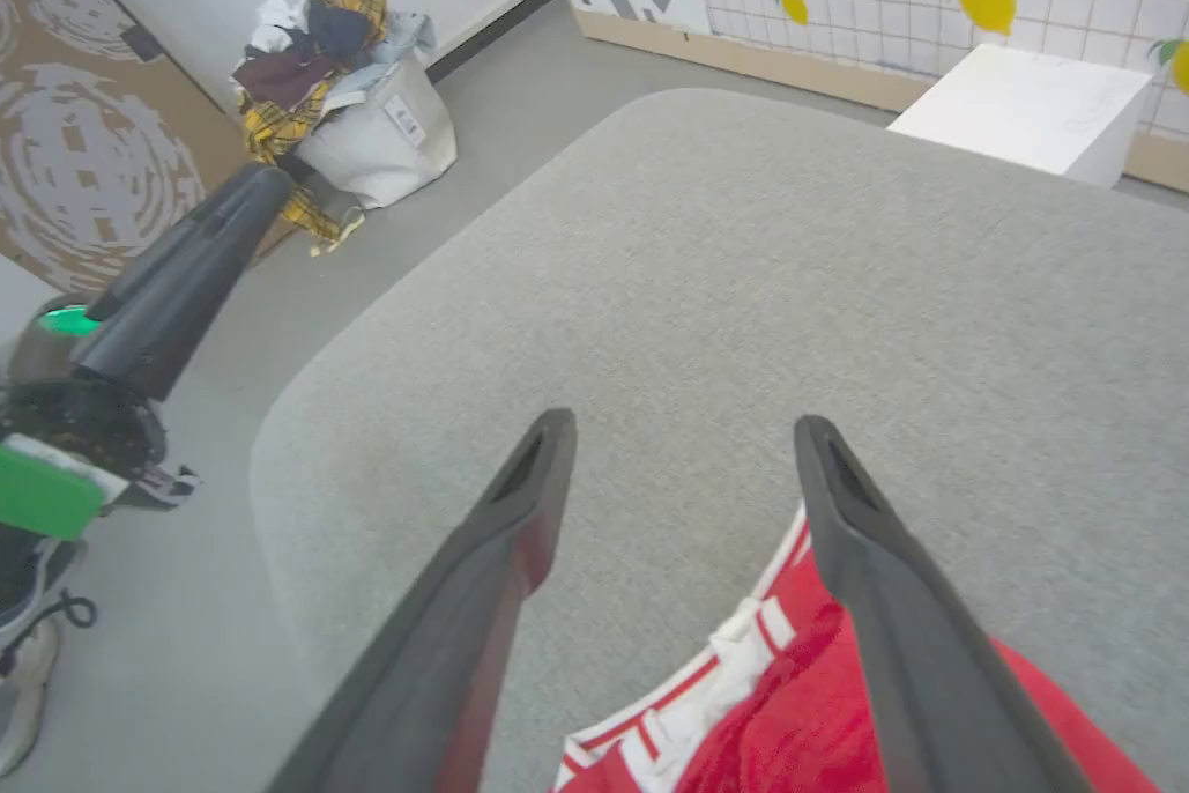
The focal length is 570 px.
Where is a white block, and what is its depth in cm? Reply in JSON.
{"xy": [1034, 109], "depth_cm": 66.4}
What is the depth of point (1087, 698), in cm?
17.6
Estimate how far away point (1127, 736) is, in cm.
16.8
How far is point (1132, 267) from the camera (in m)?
0.268
